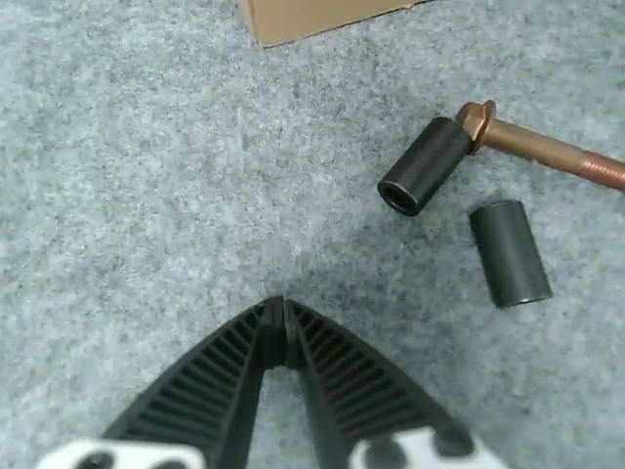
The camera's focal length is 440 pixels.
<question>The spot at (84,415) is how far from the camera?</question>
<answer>About 5.6 inches.</answer>
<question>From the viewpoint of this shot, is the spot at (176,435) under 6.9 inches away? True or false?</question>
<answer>true</answer>
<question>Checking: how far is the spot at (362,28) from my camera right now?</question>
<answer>Roughly 7.4 inches.</answer>
